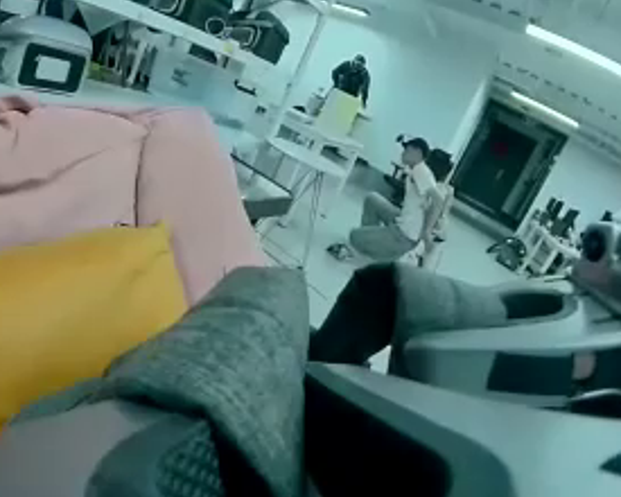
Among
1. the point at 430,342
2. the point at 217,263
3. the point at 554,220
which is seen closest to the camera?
the point at 430,342

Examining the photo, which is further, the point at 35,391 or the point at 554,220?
the point at 554,220

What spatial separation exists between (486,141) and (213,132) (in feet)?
18.307

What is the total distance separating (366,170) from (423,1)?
2.538 meters

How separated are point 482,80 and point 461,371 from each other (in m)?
5.213

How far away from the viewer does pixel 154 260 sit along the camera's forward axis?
389mm

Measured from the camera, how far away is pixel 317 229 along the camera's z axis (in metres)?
2.929

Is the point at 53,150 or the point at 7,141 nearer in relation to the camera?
the point at 7,141

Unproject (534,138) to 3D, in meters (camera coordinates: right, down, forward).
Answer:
(3.533, -1.607, 4.660)

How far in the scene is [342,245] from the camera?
275.9 centimetres

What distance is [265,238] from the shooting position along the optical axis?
7.711ft

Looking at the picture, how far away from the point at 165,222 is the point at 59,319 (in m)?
0.220

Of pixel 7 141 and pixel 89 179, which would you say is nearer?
pixel 7 141

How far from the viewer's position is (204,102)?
1.666m

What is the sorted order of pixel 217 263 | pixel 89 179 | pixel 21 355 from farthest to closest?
pixel 217 263 → pixel 89 179 → pixel 21 355

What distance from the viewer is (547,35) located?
8.082 ft

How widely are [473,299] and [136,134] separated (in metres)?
0.469

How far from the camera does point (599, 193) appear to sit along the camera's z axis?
14.767 ft

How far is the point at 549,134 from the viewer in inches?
179.01

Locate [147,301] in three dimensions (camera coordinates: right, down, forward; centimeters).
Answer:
(-18.2, 6.4, 36.3)

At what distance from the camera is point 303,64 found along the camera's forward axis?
68.44 inches

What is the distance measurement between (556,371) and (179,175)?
49.1 cm

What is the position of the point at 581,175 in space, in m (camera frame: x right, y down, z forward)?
(4.333, -1.021, 4.588)
